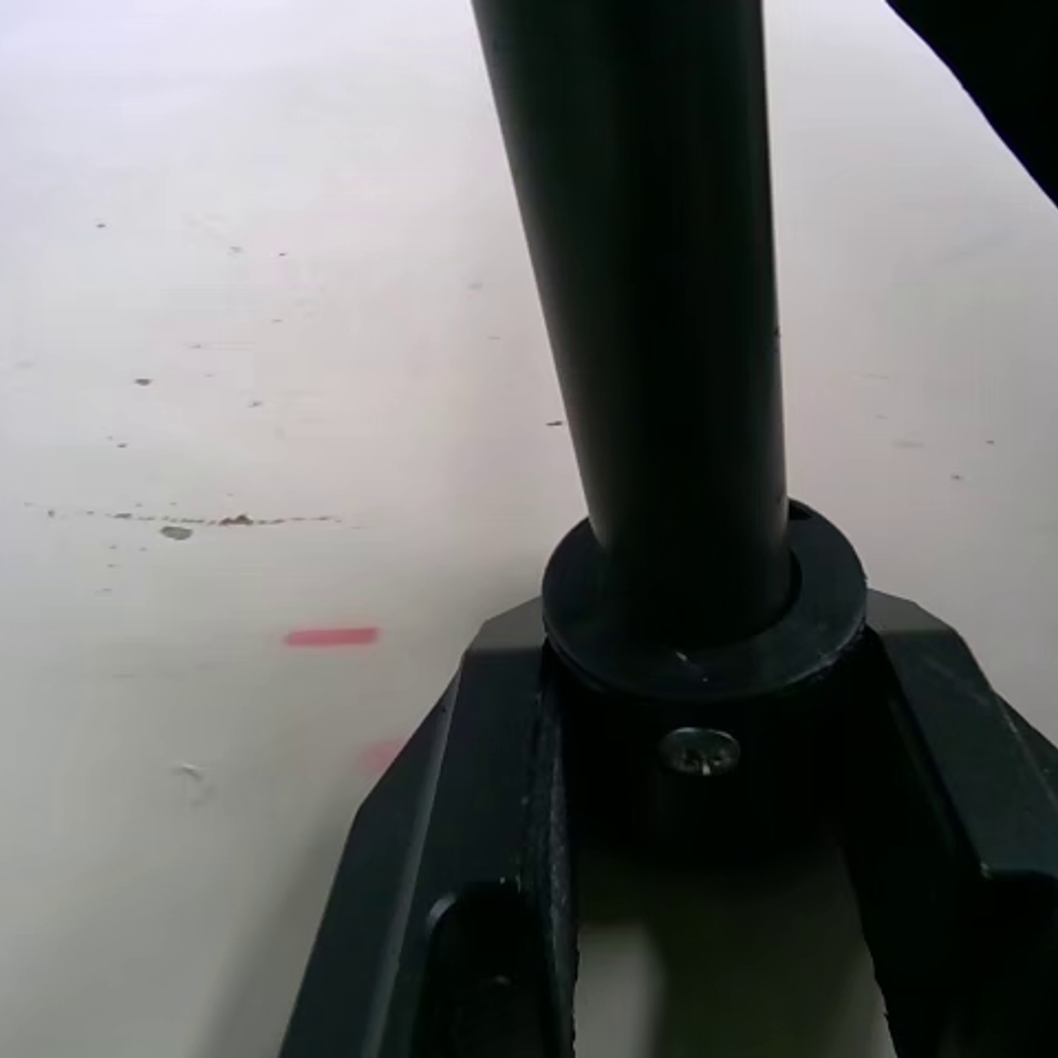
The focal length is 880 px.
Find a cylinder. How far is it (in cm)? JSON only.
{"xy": [677, 472], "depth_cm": 6.3}
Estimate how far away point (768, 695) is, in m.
0.07
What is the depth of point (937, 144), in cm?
21.8
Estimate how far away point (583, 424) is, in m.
0.07
